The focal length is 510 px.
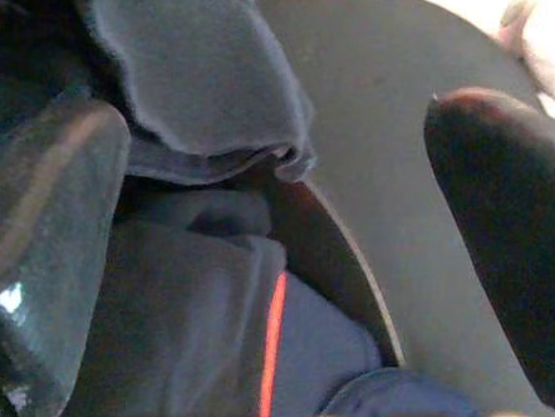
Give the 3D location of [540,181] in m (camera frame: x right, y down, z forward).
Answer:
(0.036, -0.004, 0.071)

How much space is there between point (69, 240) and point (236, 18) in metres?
0.09

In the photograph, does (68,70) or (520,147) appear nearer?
(520,147)

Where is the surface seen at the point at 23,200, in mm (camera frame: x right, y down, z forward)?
(-31, -1, 59)

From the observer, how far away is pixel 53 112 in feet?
0.25

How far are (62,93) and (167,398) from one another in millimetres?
90

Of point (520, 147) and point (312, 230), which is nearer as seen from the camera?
point (520, 147)

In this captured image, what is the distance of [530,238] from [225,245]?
0.11 metres

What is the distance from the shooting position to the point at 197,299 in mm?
158

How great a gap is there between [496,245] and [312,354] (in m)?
0.18

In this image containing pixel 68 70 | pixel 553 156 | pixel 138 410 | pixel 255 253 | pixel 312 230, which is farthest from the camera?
pixel 312 230

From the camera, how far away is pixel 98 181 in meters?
0.08

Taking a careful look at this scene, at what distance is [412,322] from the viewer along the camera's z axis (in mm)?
299

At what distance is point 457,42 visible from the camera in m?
0.32

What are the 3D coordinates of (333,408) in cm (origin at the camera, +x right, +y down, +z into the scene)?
(2.6, 9.4, 24.1)

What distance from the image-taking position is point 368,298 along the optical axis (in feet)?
0.93

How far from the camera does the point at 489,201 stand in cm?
8.2

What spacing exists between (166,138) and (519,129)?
79 millimetres

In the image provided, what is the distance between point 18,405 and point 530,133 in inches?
3.11

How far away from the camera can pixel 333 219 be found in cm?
26.2

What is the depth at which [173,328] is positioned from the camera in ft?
0.49

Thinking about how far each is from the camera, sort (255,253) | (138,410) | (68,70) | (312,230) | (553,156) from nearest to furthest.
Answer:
(553,156) → (68,70) → (138,410) → (255,253) → (312,230)

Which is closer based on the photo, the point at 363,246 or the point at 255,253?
the point at 255,253
